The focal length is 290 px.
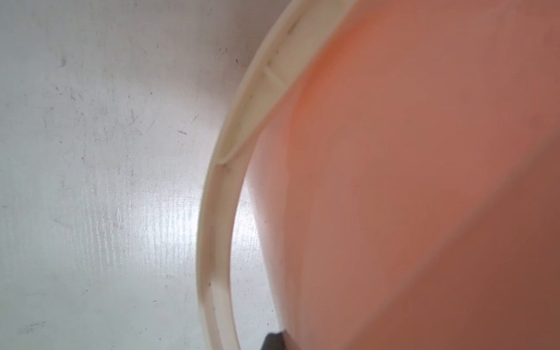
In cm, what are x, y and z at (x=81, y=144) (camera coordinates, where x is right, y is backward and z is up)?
(-13.8, -21.5, 2.0)

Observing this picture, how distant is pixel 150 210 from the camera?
24.5cm

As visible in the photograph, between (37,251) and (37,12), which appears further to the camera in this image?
(37,251)

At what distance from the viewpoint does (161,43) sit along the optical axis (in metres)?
0.211

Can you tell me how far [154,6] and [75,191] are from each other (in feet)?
0.443

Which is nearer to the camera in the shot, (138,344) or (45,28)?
(45,28)

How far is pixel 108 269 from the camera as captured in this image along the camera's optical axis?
24.9cm

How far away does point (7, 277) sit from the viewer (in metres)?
0.227

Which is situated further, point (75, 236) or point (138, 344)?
point (138, 344)

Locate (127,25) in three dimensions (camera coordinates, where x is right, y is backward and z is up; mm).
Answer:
(-99, -202, 92)

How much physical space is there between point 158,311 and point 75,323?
63mm

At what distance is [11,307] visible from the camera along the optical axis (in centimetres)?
23.4

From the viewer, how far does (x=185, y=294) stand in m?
0.282

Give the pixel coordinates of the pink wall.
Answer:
(473, 197)

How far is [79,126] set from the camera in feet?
0.693

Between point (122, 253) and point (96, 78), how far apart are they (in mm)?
129

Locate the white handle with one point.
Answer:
(214, 267)

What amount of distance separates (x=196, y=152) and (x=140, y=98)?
53 millimetres

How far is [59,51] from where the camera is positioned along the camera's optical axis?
0.195 meters
